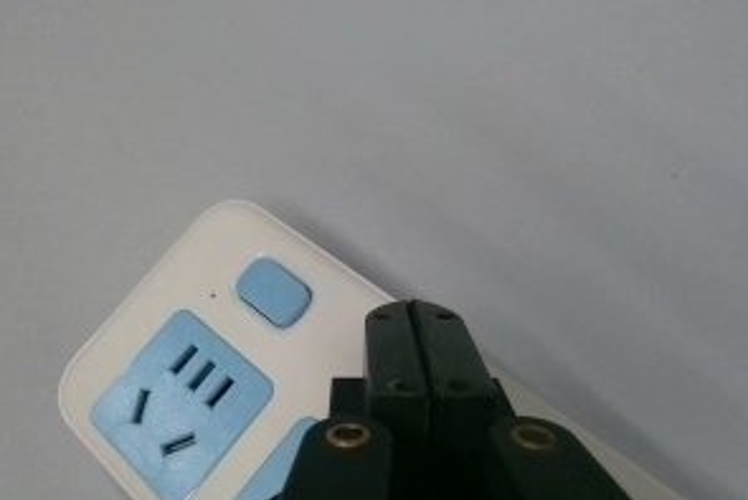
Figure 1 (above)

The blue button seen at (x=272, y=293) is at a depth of 129 mm.
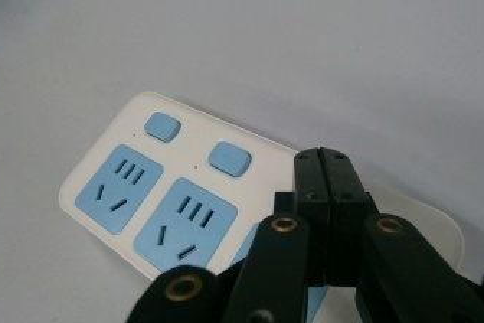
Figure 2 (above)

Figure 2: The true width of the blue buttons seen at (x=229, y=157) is 12 mm.
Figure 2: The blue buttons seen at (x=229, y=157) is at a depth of 132 mm.
